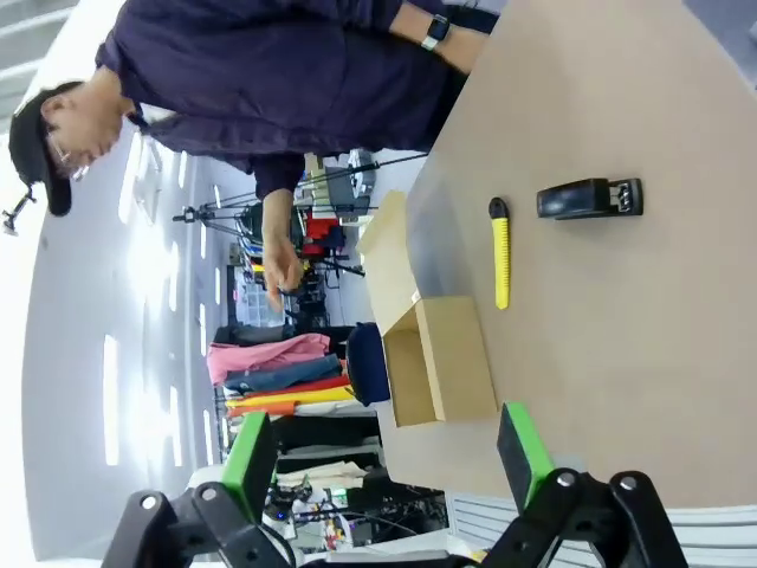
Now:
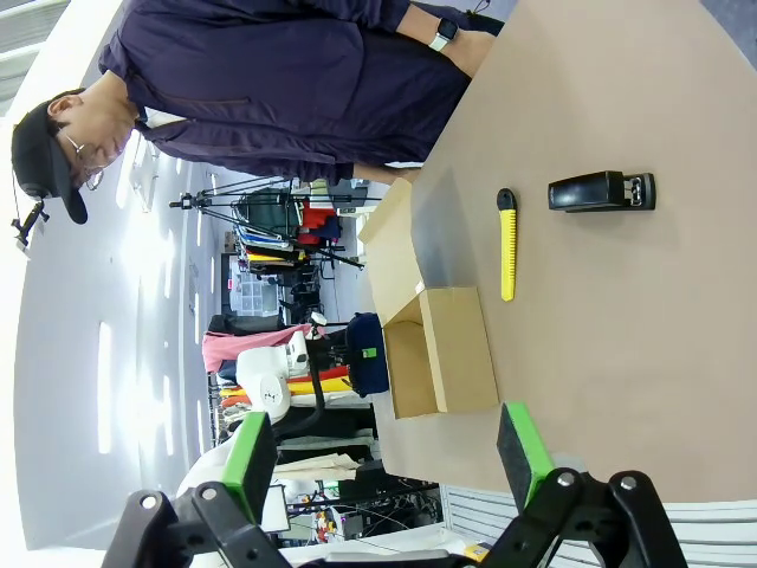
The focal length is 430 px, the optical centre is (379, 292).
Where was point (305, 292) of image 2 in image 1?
[311, 302]
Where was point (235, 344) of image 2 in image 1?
[241, 355]
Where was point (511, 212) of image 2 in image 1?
[503, 220]
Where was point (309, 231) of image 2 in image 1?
[313, 241]
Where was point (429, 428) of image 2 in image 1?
[430, 436]
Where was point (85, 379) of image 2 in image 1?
[92, 392]
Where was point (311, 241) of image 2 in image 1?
[315, 251]
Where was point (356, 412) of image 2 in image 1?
[361, 420]
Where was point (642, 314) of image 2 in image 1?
[633, 319]
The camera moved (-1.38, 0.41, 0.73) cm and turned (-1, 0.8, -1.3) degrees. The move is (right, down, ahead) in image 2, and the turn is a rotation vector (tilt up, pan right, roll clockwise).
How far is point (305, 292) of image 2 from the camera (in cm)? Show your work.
In image 1: (311, 302)
Lens distortion: small
With the camera's turn undone = (311, 302) rotated by (1, -0.8, 1.3) degrees = (305, 293)
Parallax in y = 293 - 292 = 1 px, too small to triangulate
Estimated depth ~ 671.9 cm
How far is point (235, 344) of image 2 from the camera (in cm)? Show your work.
In image 1: (241, 355)
Lens distortion: small
With the camera's turn undone = (241, 355) rotated by (1, -0.8, 1.3) degrees = (233, 344)
Parallax in x = 233 - 235 = -2 px, too small to triangulate
Estimated depth ~ 226.2 cm
